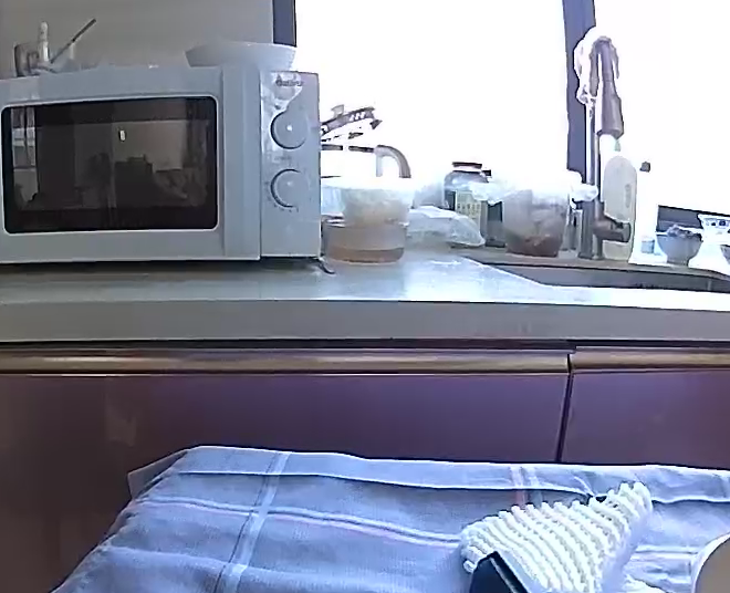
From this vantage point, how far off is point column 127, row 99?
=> It's 780 mm away.
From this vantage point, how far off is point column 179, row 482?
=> It's 416 mm away.
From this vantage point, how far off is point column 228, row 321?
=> It's 654 mm away.
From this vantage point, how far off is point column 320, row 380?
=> It's 678 mm away.
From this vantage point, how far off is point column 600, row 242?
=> It's 1279 mm away.
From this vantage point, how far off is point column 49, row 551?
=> It's 646 mm away.
